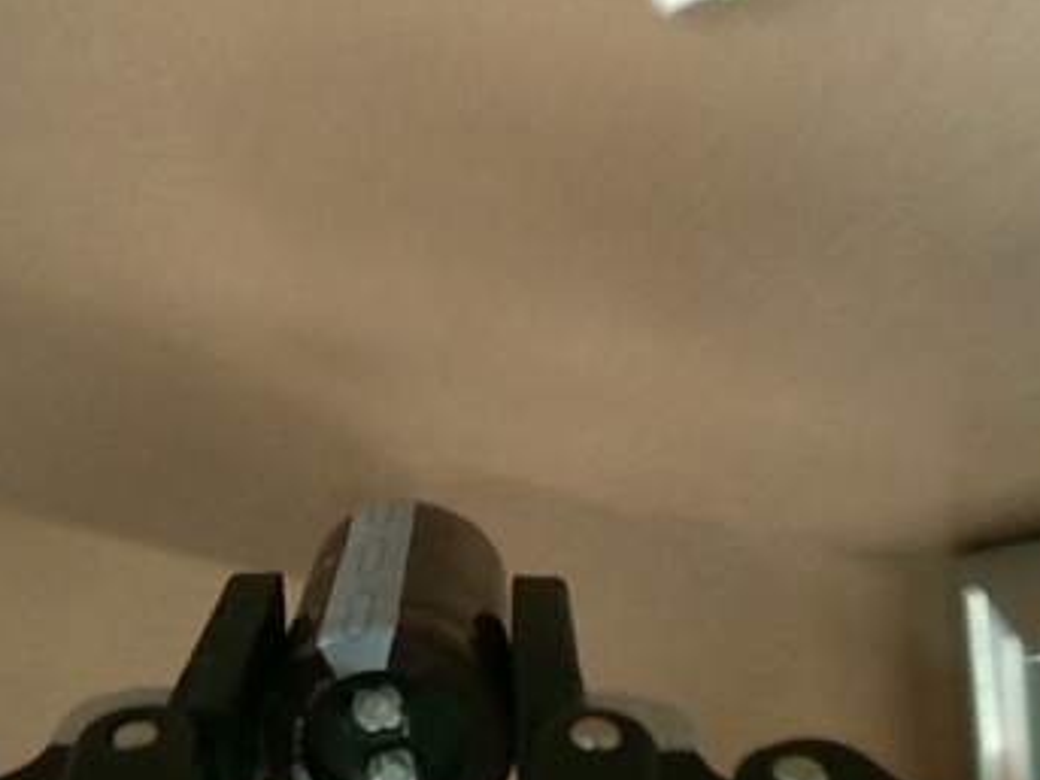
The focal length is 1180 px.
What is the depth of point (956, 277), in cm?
18.9
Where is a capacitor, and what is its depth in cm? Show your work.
Pixel: (392, 699)
Opposite edges: (286, 678), (507, 678)
Size in the image = 507 - 286 = 221 px
Physical size: about 2.6 cm
Distance = focal length * physical size / size in the image = 1180 * 2.6 / 221 = 13.9 cm
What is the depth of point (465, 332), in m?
0.189
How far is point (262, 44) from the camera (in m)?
0.175
